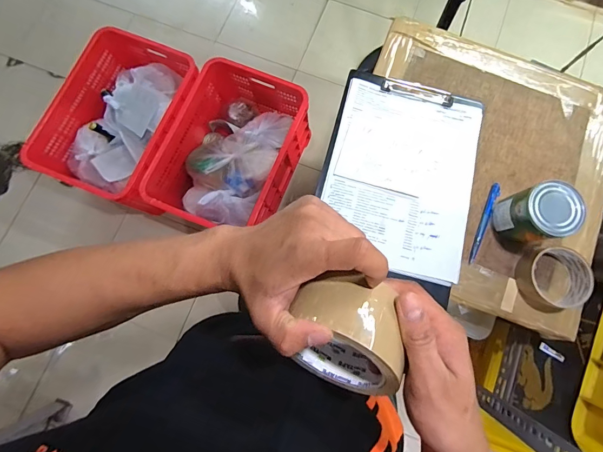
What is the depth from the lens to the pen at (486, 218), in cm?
55.4
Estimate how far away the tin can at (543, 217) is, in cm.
50.1
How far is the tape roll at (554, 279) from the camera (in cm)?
51.9
